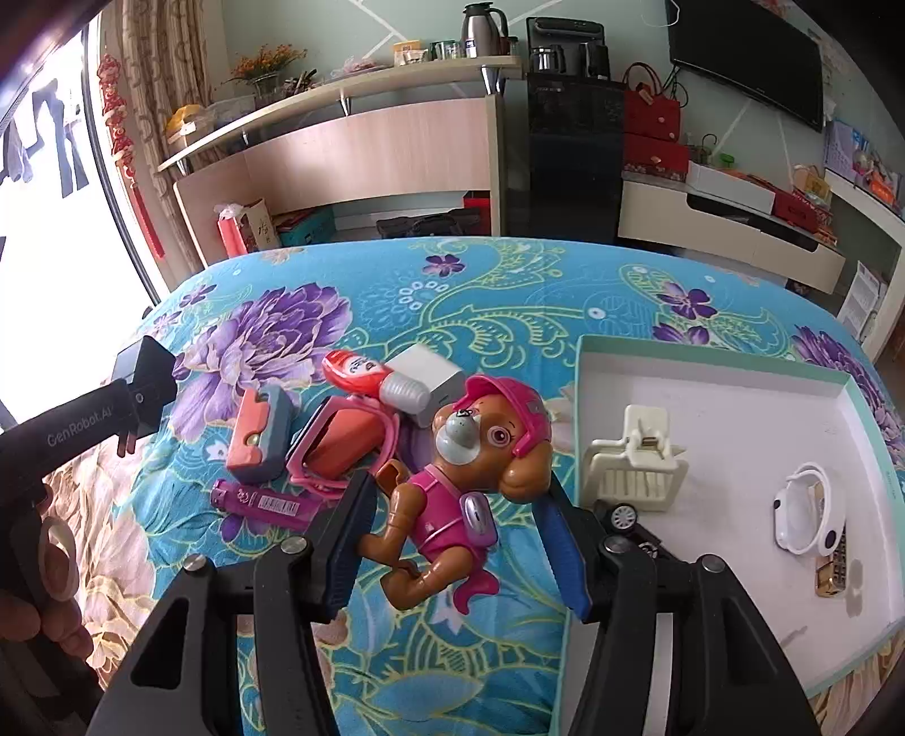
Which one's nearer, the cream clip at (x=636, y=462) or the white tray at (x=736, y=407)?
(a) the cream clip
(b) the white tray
a
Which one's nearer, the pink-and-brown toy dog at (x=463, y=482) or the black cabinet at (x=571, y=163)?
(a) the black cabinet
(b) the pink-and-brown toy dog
b
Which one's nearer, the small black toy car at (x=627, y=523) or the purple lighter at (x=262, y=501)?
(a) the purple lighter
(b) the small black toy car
b
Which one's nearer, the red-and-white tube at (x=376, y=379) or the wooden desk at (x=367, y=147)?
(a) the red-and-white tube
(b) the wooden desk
a
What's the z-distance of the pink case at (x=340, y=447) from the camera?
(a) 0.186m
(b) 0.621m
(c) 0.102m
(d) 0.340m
a
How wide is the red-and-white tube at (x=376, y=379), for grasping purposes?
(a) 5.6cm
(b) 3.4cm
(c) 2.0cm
c
